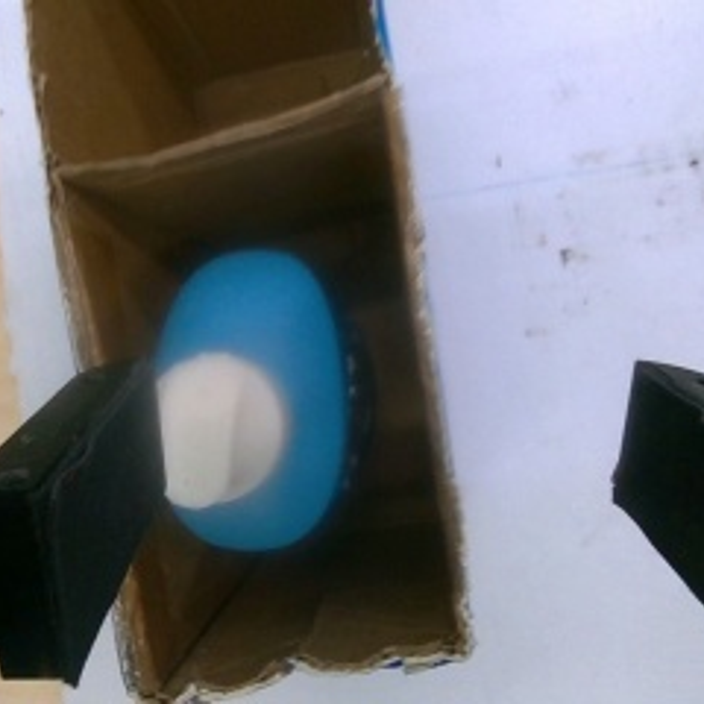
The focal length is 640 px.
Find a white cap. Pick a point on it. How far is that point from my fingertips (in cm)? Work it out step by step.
Where the fingertips would meet: at (384, 389), depth ≈ 11.2 cm
White cap: at (224, 412), depth ≈ 12.8 cm
Forward = object depth − fingertip depth = 12.8 − 11.2 = 1.6 cm
Right of the fingertips ≈ -3.1 cm
Down from the fingertips ≈ 0.5 cm
Total distance = √(forward² + right² + down²) = √(1.6² + (-3.1)² + 0.5²) = 3.5 cm
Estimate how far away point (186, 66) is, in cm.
31.2
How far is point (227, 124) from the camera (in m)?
0.335
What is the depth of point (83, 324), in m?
0.178
